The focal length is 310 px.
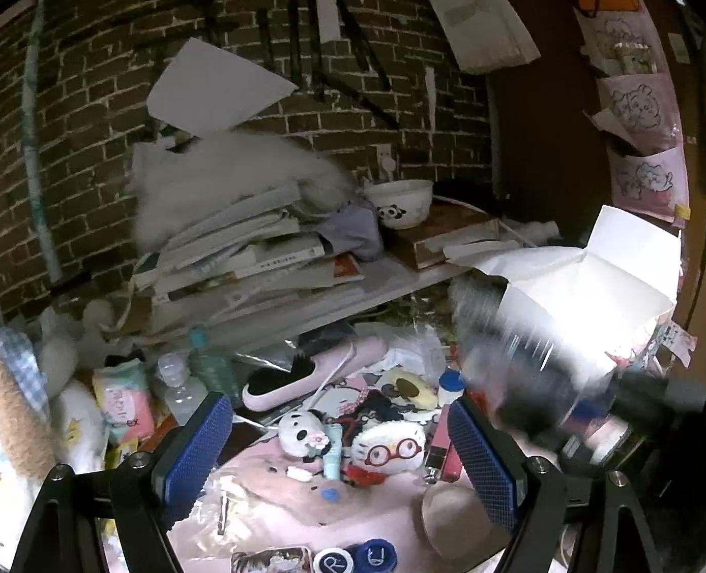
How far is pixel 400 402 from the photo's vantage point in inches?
13.47

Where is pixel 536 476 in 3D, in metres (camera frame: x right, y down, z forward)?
(0.050, 0.049, 0.061)

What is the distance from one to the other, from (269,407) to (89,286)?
416mm

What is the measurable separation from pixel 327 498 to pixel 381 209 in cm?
38.6

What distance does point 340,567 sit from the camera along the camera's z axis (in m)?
0.154

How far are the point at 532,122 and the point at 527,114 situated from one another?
2.9 cm

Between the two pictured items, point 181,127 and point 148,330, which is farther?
point 181,127

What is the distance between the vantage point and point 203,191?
0.430m

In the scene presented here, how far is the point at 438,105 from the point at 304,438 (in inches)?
32.40

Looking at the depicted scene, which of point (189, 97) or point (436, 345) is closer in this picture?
point (436, 345)

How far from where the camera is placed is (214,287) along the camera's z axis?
39.8cm

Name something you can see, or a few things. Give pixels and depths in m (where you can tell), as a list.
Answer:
- teal tube (333, 451): 0.271 m
- pink hairbrush (305, 374): 0.357 m
- pink bench (285, 517): 0.215 m
- brick wall (96, 120)
- picture tin (271, 568): 0.163 m
- container (590, 292): 0.329 m

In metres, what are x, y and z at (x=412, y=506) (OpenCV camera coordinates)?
(0.055, 0.190, 0.220)

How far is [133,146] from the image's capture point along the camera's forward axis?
42.6 centimetres

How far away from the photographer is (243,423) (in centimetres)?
32.1

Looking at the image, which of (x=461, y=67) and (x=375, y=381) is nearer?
(x=375, y=381)

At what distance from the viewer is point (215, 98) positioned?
527mm

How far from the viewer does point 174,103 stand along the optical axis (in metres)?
0.496
